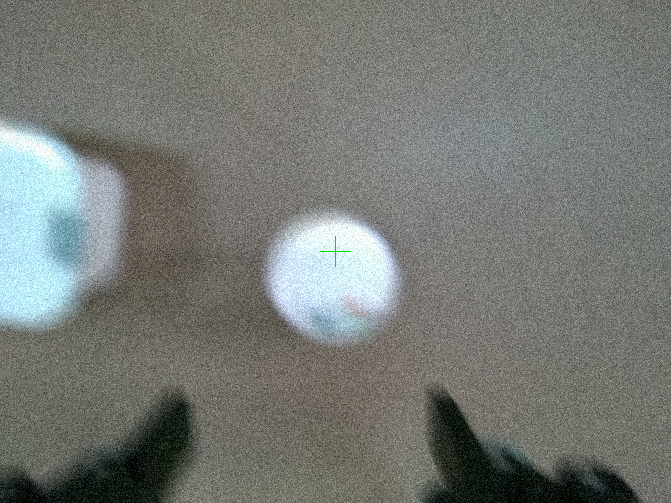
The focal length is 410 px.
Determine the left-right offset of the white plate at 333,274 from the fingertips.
right: 0.3 in
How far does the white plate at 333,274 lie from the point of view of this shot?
approx. 24.0 in
